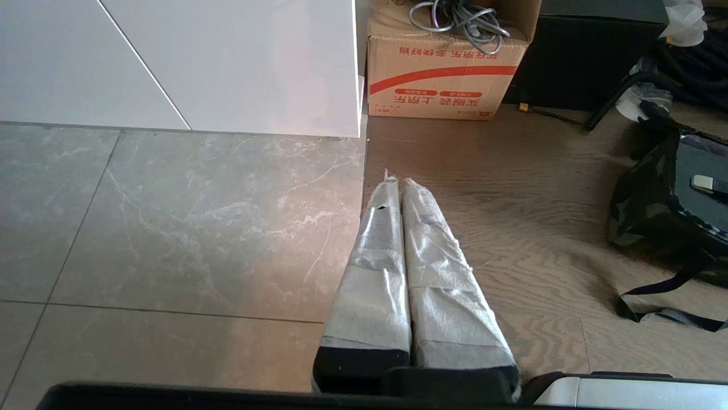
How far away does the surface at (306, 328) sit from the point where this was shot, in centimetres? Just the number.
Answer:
70
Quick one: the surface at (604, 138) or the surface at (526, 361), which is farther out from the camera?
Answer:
surface at (604, 138)
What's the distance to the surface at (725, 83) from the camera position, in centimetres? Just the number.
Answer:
87
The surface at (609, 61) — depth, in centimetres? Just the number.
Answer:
76
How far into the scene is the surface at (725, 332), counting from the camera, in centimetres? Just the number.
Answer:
69
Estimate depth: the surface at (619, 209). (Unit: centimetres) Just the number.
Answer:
76
